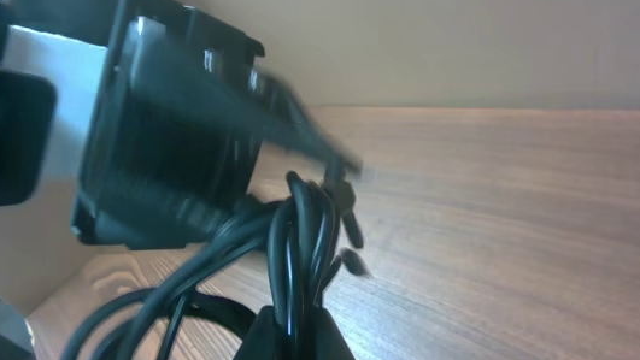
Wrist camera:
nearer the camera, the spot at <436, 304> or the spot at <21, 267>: The spot at <436, 304>
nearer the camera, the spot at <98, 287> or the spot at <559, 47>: The spot at <559, 47>
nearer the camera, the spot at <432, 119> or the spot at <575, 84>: The spot at <575, 84>
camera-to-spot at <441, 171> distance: 618 millimeters
